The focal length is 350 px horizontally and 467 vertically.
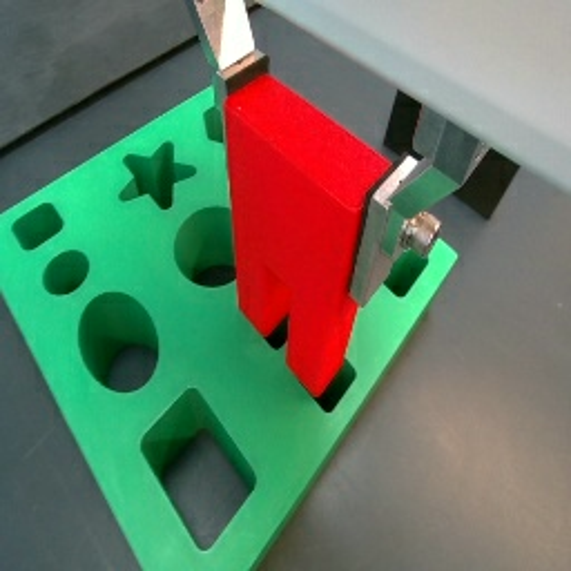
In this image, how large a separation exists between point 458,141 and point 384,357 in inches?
5.15

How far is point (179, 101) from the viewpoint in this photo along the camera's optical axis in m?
0.379

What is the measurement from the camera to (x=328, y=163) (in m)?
0.116

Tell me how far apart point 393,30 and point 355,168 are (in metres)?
0.048

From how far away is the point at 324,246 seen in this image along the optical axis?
0.123 metres

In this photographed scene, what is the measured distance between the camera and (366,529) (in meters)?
0.204

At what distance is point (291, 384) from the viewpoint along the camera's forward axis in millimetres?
189

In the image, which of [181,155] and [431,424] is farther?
[181,155]

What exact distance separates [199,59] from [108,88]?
4.26 inches

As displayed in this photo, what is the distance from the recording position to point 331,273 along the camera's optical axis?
0.127 meters

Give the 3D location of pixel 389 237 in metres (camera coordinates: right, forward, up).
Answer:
(0.034, 0.109, 0.012)

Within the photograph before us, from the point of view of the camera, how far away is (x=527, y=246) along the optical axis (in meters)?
0.314

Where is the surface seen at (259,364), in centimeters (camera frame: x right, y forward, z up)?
(-1.0, 19.3, -3.2)

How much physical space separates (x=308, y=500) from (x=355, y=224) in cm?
14.9

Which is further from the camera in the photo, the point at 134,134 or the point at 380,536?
the point at 134,134

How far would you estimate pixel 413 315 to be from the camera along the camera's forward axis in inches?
8.45

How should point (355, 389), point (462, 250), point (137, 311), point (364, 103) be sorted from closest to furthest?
point (355, 389) < point (137, 311) < point (462, 250) < point (364, 103)

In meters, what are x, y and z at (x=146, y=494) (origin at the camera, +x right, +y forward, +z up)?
(-0.062, 0.161, -0.072)

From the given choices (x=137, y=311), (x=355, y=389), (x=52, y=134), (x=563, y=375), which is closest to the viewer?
(x=355, y=389)

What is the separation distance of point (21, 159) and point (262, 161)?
1.019 feet

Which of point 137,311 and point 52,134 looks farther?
point 52,134

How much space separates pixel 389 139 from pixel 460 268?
5.03 inches

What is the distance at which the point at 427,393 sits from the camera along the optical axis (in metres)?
0.245
